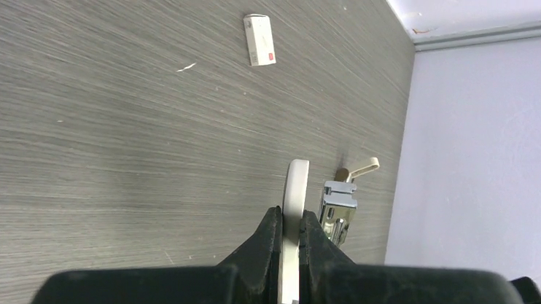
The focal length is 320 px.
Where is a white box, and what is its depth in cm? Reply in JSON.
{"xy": [257, 22], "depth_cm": 36.8}
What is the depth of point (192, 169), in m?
0.34
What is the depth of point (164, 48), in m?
0.30
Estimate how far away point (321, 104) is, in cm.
52.4
